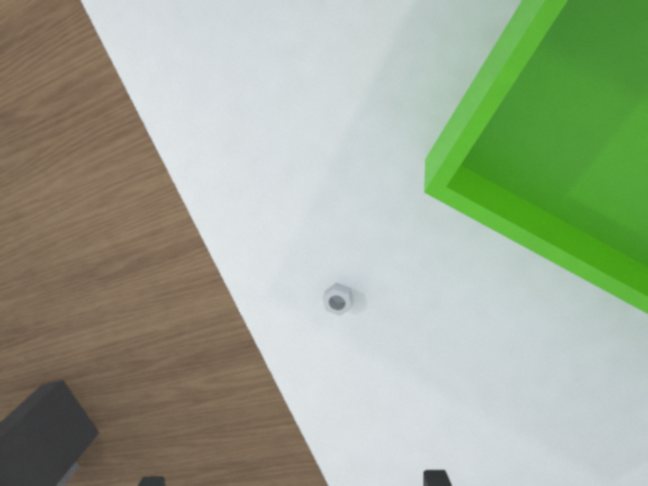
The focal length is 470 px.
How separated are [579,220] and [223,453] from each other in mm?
1455

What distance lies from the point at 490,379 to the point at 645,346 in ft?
0.332

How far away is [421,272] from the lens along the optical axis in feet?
1.058

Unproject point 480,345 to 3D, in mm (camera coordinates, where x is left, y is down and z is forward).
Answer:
(-111, 73, 336)

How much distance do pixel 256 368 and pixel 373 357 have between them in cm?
101.9

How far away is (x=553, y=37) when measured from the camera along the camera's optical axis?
24.9cm

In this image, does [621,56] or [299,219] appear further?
[299,219]

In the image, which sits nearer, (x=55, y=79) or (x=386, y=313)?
(x=386, y=313)

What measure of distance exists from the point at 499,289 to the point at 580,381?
92 mm

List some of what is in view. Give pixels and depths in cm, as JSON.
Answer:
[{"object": "nut", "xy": [335, 305], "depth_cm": 34.2}]

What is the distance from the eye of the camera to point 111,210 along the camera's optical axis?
120.3 cm

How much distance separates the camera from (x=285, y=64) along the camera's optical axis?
0.937 ft

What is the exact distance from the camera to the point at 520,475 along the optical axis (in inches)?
14.82

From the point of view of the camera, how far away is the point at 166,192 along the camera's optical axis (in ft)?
3.772

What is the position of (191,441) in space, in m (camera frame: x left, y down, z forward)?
(0.419, 0.627, 1.494)

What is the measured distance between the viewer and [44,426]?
55.05 inches

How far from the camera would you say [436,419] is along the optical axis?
1.217 ft

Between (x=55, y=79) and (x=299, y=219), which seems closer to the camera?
(x=299, y=219)
